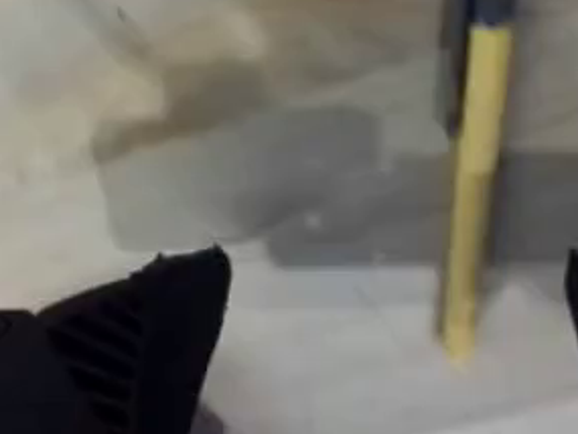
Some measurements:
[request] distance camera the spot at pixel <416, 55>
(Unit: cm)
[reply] Approximately 18.5 centimetres
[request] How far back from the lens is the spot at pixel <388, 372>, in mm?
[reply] Approximately 249 millimetres
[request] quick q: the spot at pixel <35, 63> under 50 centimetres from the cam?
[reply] Yes
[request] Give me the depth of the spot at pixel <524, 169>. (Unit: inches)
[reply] Approximately 7.9 inches
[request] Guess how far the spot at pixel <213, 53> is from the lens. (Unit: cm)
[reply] Approximately 19.0 centimetres
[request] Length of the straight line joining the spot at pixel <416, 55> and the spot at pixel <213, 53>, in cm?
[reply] Approximately 5.1 centimetres
